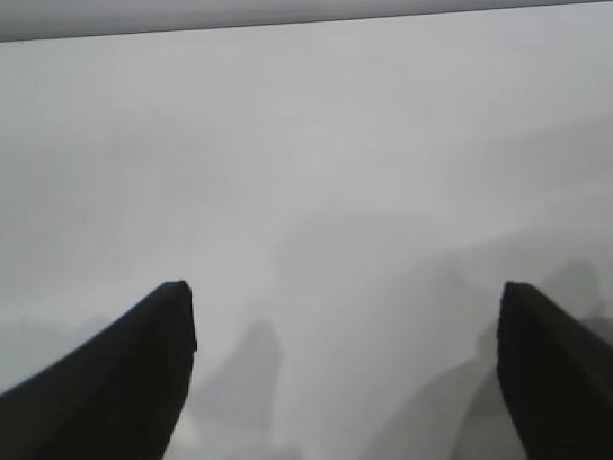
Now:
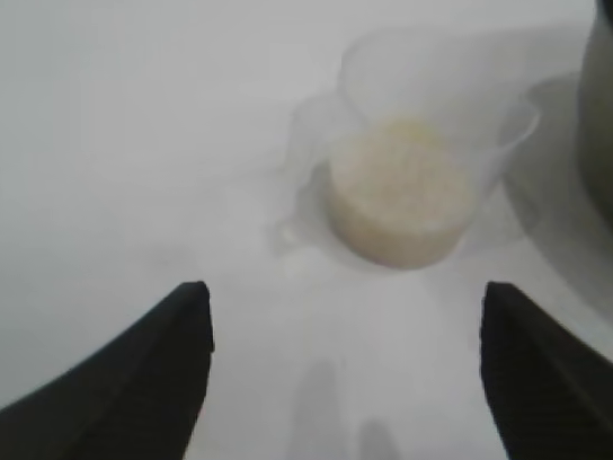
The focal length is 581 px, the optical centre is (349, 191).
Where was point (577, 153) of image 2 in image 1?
out of view
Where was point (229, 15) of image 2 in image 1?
[59, 306]
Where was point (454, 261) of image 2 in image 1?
out of view
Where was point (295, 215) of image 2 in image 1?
out of view
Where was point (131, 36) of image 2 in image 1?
out of view
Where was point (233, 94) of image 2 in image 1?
out of view
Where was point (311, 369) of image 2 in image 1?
out of view
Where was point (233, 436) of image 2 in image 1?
out of view
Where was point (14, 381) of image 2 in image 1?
out of view
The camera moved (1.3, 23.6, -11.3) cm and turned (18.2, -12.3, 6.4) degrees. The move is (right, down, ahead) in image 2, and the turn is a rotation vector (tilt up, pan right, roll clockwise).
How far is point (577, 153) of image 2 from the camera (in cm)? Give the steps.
Match in image 1: out of view, so can't triangulate
Depth by eye ≈ 28.7 cm
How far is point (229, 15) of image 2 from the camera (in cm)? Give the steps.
Match in image 1: (59, 306)
Lens distortion: small
With the camera's turn undone = (59, 306) rotated by (-18.2, 12.3, -6.4) degrees = (202, 527)
Shift in y = 527 − 15 = 512 px
Pixels from centre = 527 − 191 = 336 px
Depth = (focal length × move down − pixels from centre × move ahead) / shift = (581 × 23.6 − 336 × (-11.3)) / 512 = (13711.6 − (-3796.8)) / 512 = 17508.4 / 512 = 34.2 cm
